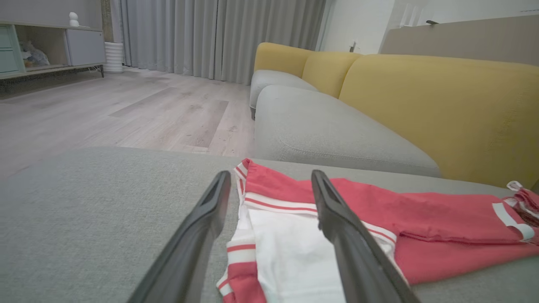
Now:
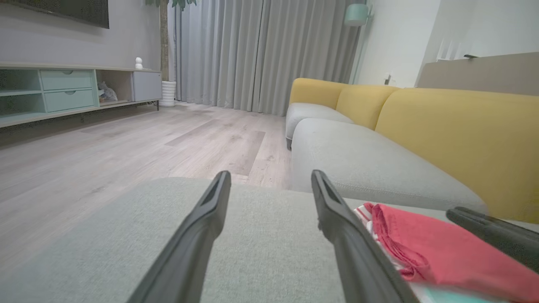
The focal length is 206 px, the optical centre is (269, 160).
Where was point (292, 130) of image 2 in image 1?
[255, 98]
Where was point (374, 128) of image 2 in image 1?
[338, 96]
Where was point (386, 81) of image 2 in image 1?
[351, 49]
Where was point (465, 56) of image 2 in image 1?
[427, 22]
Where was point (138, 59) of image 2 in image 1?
[72, 14]
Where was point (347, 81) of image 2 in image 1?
[313, 48]
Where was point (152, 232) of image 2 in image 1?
[42, 214]
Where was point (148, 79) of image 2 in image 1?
[87, 39]
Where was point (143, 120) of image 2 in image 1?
[84, 88]
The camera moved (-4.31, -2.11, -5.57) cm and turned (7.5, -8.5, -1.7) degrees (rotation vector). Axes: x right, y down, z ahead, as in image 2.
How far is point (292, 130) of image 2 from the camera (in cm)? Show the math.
In image 1: (255, 98)
Lens distortion: small
Corrected for the turn = (255, 98) rotated by (-7.5, 8.5, 1.7) degrees = (287, 126)
Disparity in x = 287 - 292 = -5 px, too small to triangulate
Depth ≈ 182.1 cm
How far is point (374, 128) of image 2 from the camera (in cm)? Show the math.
In image 1: (338, 96)
Lens distortion: small
Corrected for the turn = (338, 96) rotated by (-7.5, 8.5, 1.7) degrees = (373, 124)
Disparity in y = 124 - 128 = -4 px, too small to triangulate
Depth ≈ 160.9 cm
